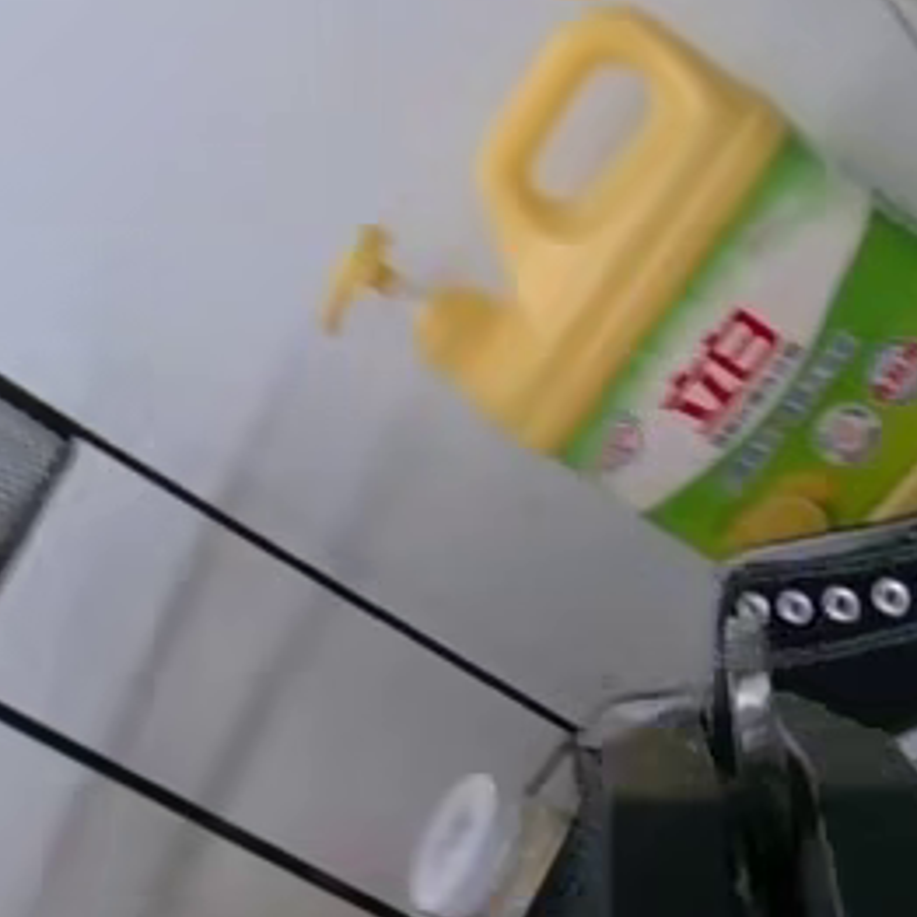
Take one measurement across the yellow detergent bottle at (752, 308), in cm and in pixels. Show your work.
Real span ≈ 13.4 cm
Endpoints: (616, 491), (849, 180)
Span in the image = √((849 - 616)² + (491 - 180)²) = 389 px
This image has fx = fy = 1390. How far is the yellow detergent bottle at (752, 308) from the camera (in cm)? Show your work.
Depth = focal length × real span / span in the image = 1390 × 13.4 / 389 = 47.9 cm
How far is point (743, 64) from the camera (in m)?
0.535
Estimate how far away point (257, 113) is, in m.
0.536
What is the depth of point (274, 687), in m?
0.639
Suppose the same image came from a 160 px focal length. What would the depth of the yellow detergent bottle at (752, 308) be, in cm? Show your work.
Depth = focal length × real span / span in the image = 160 × 13.4 / 389 = 5.5 cm
